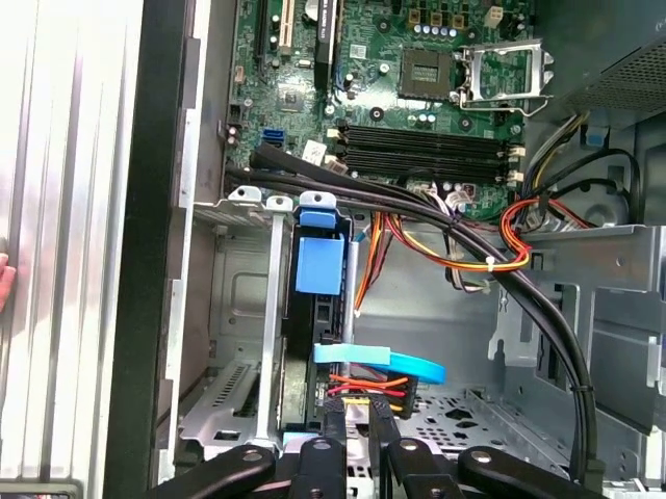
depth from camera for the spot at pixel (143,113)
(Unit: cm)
Around 17.4 centimeters.

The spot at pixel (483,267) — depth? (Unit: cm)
The depth is 25.5 centimeters.

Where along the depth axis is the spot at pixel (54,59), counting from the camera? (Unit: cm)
34.2 centimeters.

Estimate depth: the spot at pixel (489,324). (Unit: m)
The depth is 0.360 meters.

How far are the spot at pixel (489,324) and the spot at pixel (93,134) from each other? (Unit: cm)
That's roughly 37.7 centimeters.

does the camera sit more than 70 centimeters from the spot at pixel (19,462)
Nope

